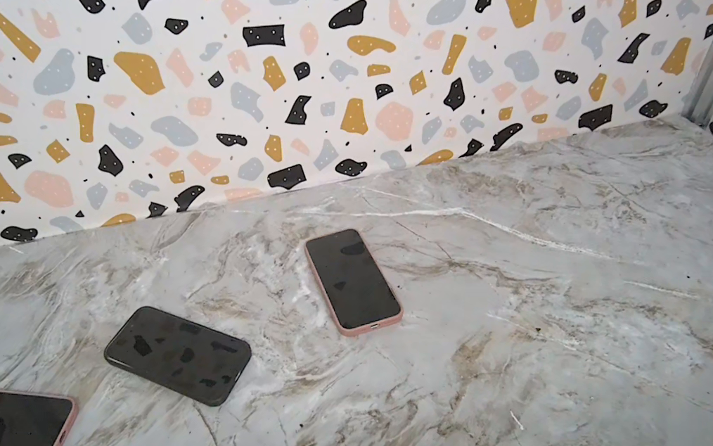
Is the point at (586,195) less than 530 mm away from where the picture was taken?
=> nope
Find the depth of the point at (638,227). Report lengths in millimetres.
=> 626 mm
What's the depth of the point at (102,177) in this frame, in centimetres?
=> 63.2 cm
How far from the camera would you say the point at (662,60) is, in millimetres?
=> 807 mm
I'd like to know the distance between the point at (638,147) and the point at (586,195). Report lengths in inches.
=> 5.9 in
